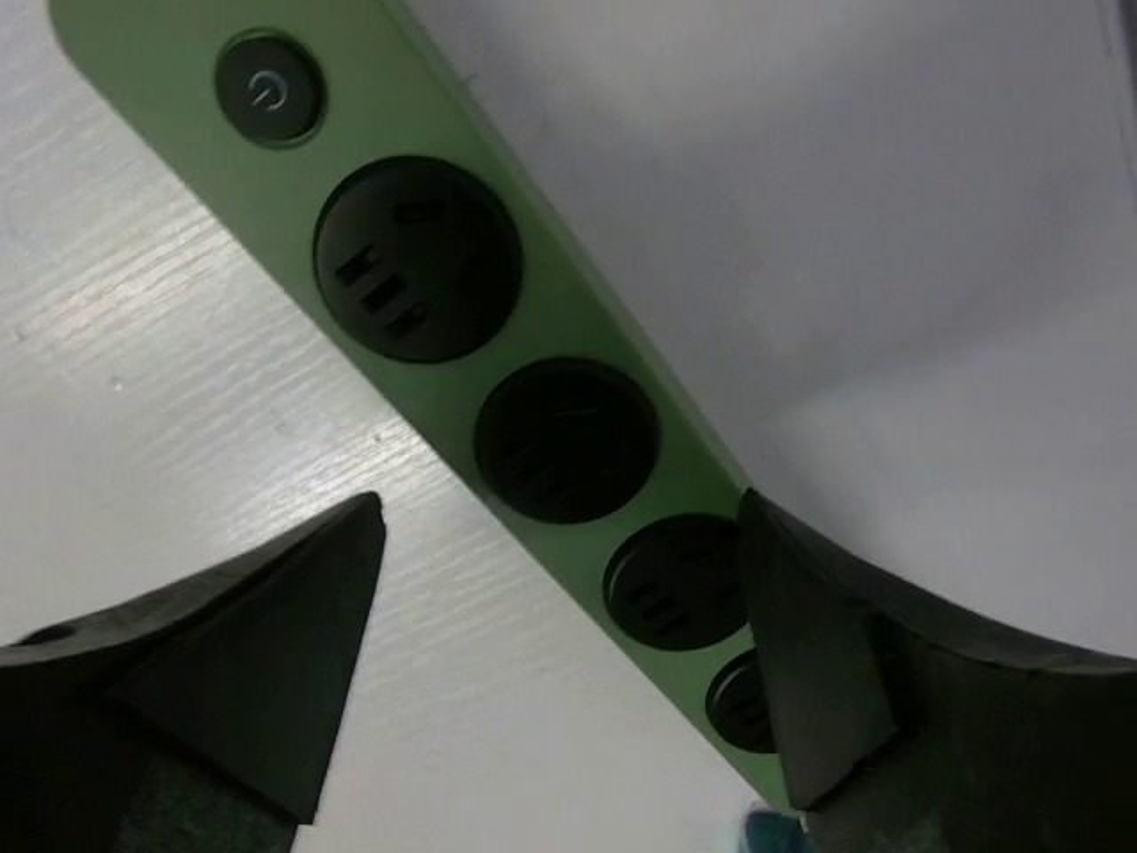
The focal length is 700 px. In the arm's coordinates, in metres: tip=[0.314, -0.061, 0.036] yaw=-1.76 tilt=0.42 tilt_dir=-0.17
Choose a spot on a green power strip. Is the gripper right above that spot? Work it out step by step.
Green power strip: pixel (151, 54)
Going straight down, the gripper lands at: (557, 509)
Error right in the picture ≈ -0.061 m
Error up in the picture ≈ 0.087 m
Picture right, in the arm's axes = (cos(yaw), sin(yaw)) = (cos(-1.76), sin(-1.76)) = (-0.188, -0.982)
Picture up, in the arm's axes = (-sin(yaw), cos(yaw)) = (0.982, -0.188)
Move = error right * picture right + error up * picture up = -0.061 * (-0.188, -0.982) + 0.087 * (0.982, -0.188) = (0.097, 0.044) m
New position = tip + move = (0.314, -0.061) + (0.097, 0.044) = (0.411, -0.017) m
Distance to move = sqrt(0.097^2 + 0.044^2) = 0.107 m
Lined up (within 0.02 m)? 0.107 >= 0.02, so no
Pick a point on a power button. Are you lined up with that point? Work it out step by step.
Power button: pixel (270, 84)
Going straight down, the gripper lands at: (557, 509)
Error right in the picture ≈ -0.043 m
Error up in the picture ≈ 0.082 m
Picture right, in the arm's axes = (cos(yaw), sin(yaw)) = (cos(-1.76), sin(-1.76)) = (-0.188, -0.982)
Picture up, in the arm's axes = (-sin(yaw), cos(yaw)) = (0.982, -0.188)
Move = error right * picture right + error up * picture up = -0.043 * (-0.188, -0.982) + 0.082 * (0.982, -0.188) = (0.089, 0.027) m
New position = tip + move = (0.314, -0.061) + (0.089, 0.027) = (0.403, -0.034) m
Distance to move = sqrt(0.089^2 + 0.027^2) = 0.093 m
Lined up (within 0.02 m)? 0.093 >= 0.02, so no
